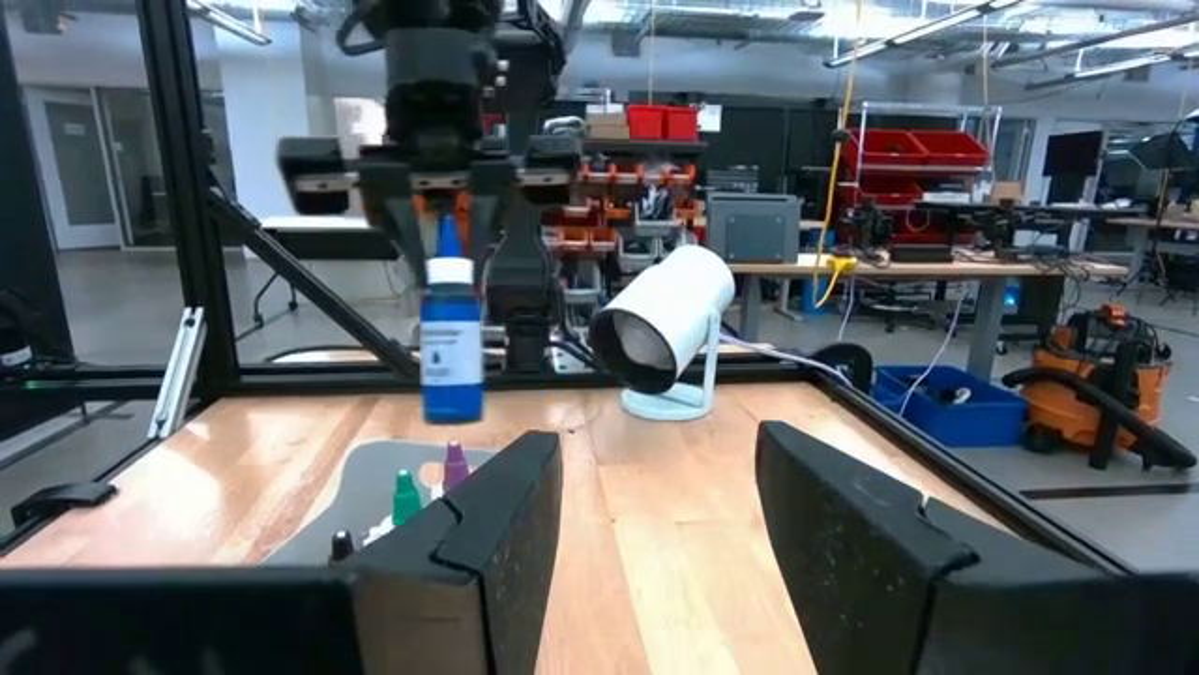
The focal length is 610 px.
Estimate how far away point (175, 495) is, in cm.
46.4
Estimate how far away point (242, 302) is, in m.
3.860
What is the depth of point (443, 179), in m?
0.348
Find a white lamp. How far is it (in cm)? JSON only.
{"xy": [656, 325], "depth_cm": 55.9}
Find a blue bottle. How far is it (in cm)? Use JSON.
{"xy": [452, 317], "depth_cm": 32.7}
